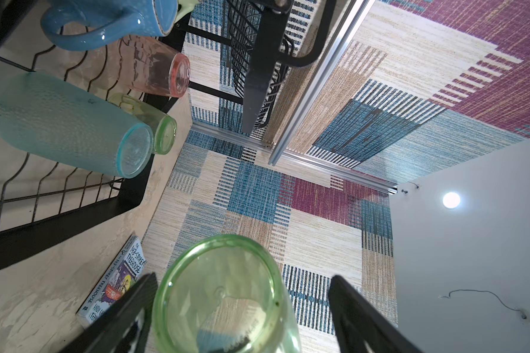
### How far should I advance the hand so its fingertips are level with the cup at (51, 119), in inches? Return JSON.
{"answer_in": 4.6}

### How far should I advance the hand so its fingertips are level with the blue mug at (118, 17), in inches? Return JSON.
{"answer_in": 6.2}

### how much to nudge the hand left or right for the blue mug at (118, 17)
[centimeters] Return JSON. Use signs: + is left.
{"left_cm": 11.3}

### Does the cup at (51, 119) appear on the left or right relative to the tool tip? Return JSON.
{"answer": "left"}

